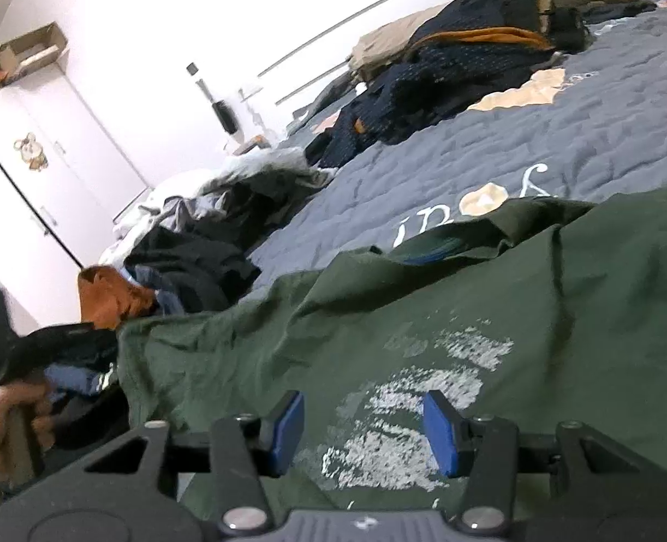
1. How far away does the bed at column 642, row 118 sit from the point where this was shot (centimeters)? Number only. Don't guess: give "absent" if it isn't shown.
36.1
